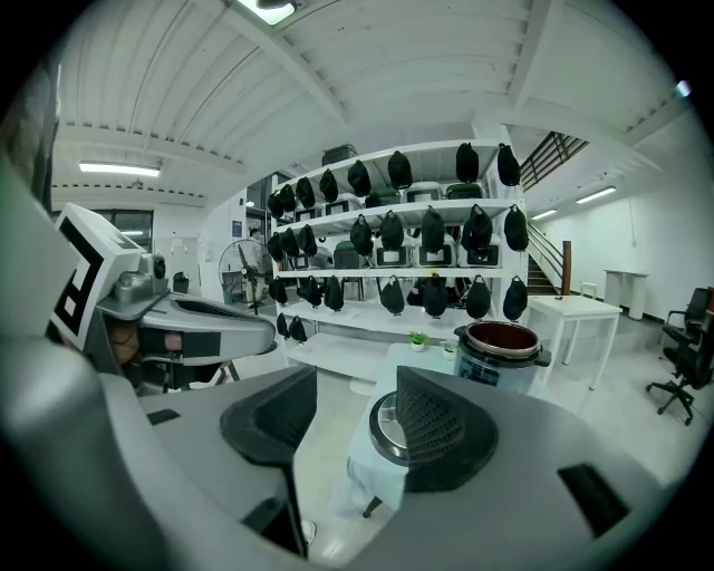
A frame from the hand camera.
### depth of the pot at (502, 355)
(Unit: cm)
31.0

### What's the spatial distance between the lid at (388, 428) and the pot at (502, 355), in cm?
33.6

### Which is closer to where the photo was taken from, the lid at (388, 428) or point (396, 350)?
lid at (388, 428)

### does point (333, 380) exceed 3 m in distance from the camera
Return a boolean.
false

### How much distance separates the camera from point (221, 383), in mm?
1246

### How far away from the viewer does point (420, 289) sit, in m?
2.112

